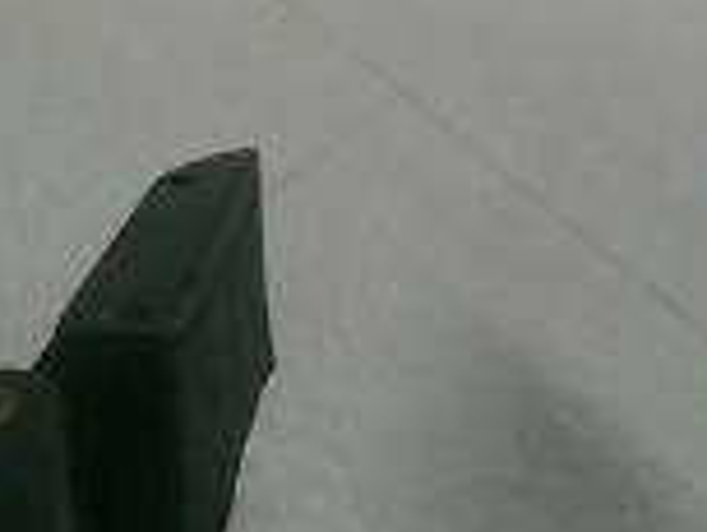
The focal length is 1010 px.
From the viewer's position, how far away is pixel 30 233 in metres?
0.151

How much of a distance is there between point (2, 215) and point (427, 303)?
0.065m

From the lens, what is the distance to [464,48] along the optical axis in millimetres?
168

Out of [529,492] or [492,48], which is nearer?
[529,492]

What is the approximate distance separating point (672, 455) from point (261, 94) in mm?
84

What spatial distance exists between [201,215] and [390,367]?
60 millimetres

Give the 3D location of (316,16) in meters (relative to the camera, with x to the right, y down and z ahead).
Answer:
(-0.006, -0.043, 0.172)

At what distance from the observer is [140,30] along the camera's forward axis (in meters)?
0.171

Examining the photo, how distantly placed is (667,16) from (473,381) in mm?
78

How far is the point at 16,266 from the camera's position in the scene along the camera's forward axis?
0.487 feet

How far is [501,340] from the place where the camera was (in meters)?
0.141

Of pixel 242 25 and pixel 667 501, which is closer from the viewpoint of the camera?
pixel 667 501

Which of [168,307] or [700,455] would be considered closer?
[168,307]

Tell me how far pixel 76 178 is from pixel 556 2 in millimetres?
87

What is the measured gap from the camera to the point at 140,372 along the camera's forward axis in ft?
0.231

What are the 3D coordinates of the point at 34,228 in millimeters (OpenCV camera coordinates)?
(-47, -6, 152)

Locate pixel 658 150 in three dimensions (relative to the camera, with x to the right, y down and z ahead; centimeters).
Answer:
(4.9, -1.9, 15.7)

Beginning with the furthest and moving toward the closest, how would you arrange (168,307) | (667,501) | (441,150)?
1. (441,150)
2. (667,501)
3. (168,307)

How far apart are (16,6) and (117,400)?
0.404 ft

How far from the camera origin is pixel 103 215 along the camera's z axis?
6.00 inches

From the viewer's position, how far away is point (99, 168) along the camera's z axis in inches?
6.17

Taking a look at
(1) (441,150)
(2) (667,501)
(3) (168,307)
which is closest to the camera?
(3) (168,307)

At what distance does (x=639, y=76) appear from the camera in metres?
0.165
